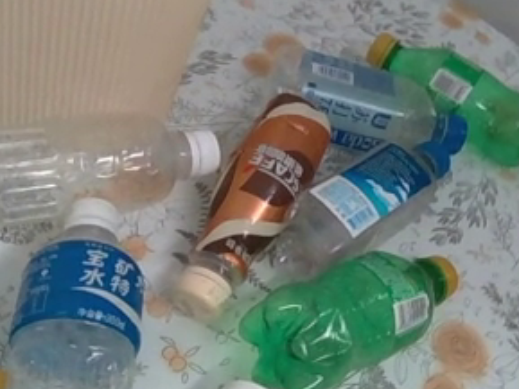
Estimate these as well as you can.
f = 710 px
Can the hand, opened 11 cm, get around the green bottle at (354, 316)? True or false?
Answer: True
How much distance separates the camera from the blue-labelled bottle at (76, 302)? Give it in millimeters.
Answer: Roughly 337 mm from the viewpoint.
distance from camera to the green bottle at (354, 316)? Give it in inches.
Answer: I'd estimate 14.8 in.
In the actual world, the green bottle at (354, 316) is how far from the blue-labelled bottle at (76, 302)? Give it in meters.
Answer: Approximately 0.144 m.
